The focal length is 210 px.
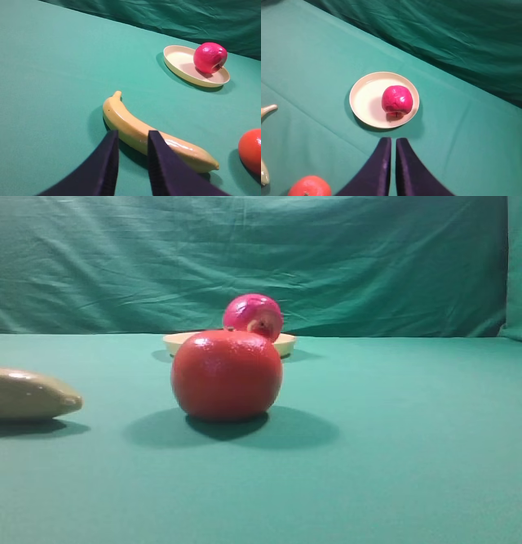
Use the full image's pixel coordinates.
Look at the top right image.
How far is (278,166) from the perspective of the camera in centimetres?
44.6

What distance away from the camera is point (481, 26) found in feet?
1.72

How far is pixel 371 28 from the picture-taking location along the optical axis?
71.5cm

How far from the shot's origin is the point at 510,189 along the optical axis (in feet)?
1.53

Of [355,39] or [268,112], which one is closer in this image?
[268,112]

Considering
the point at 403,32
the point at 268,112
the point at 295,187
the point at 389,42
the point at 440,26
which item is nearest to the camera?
the point at 295,187

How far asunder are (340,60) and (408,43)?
22.2cm

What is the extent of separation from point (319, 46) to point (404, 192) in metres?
0.67

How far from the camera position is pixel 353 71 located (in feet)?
2.04

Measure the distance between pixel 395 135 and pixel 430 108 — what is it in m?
0.13

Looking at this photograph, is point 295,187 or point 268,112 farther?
point 268,112

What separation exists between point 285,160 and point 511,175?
1.648 feet

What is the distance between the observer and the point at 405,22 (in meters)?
0.63

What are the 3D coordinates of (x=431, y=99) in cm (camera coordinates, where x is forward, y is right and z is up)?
(59.0, 11.2, -0.5)

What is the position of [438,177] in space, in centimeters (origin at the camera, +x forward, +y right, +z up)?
(46.7, 10.4, -17.4)

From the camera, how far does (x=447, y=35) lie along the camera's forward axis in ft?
1.93

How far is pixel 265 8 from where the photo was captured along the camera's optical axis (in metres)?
0.75
